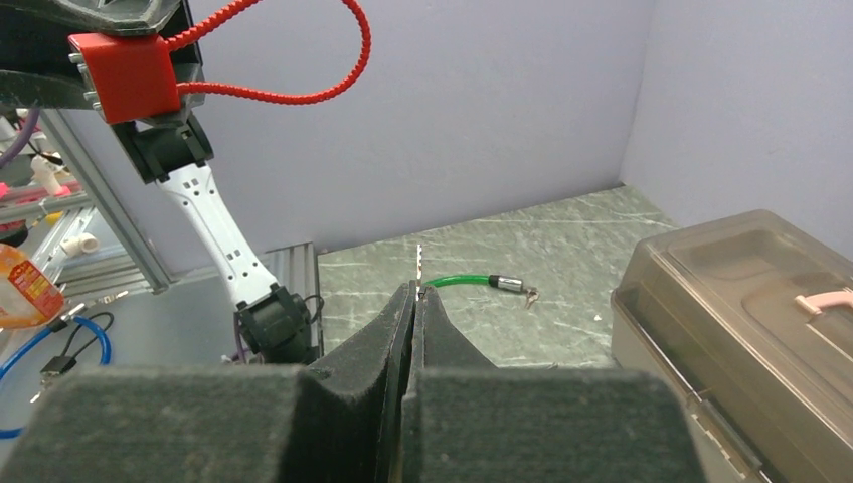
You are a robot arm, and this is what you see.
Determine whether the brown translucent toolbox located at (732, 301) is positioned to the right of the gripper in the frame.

Yes

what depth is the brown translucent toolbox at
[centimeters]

43.4

